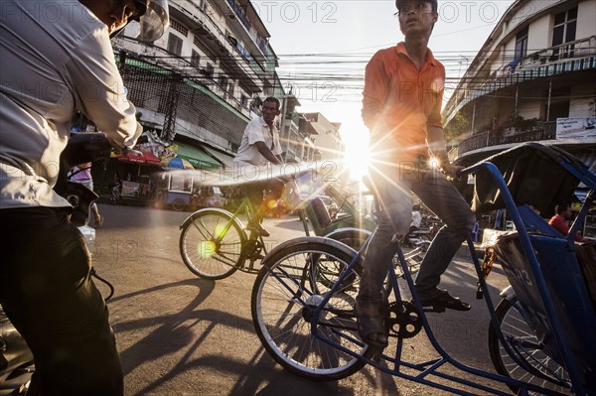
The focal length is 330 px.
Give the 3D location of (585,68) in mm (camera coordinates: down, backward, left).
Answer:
(-7066, -18234, -15734)

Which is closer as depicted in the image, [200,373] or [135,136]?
[135,136]

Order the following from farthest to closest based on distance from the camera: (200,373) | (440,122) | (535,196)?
(440,122) > (200,373) > (535,196)

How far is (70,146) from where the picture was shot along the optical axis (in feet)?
4.52

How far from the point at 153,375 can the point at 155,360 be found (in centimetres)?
17

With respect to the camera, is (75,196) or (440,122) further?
(440,122)

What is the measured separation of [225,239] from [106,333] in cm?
303

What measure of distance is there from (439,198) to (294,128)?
1735 inches

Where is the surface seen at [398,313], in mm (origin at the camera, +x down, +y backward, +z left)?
(690, -1995, -604)

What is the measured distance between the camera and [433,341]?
1.93 meters

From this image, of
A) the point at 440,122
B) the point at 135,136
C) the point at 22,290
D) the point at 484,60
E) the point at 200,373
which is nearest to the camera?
the point at 22,290

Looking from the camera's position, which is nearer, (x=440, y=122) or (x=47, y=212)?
(x=47, y=212)

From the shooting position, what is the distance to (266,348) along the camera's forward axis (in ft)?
7.37

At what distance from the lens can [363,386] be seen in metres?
2.04

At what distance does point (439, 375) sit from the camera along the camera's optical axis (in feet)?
5.94

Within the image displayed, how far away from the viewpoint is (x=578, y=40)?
18.9 m

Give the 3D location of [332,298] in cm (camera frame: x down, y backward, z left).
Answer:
(68, -226, -23)

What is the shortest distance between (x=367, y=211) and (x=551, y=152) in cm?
333

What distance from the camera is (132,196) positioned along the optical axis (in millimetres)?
17438

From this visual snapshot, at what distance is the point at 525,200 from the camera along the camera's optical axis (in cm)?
170

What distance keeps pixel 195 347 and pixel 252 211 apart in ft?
5.87

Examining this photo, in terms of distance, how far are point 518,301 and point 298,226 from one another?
38.2 feet

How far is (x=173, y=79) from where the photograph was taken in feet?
65.9
